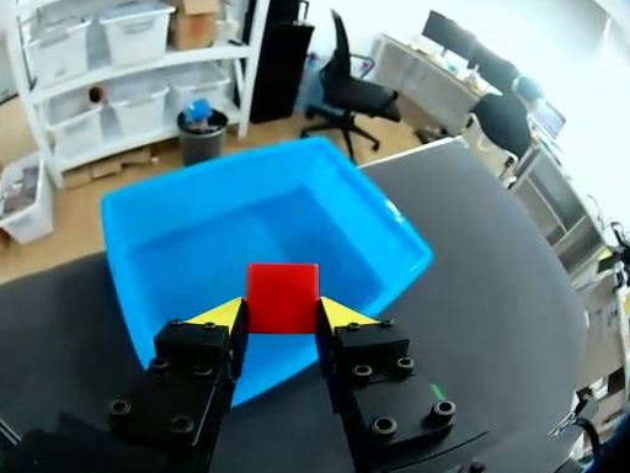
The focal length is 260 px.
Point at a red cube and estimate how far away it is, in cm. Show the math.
Position in the image: (283, 296)
Edge pixels: (246, 298), (319, 300)
Size in pixels = sqrt((319 - 246)**2 + (300 - 298)**2) = 73 px
Physical size ~ 3.2 cm
Distance = focal length * physical size / size in pixels = 260 * 3.2 / 73 = 11.4 cm
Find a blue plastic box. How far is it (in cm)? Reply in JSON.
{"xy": [174, 306], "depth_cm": 19.4}
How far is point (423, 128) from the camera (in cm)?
217.7
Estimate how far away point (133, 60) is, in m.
0.81
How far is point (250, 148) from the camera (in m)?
1.49
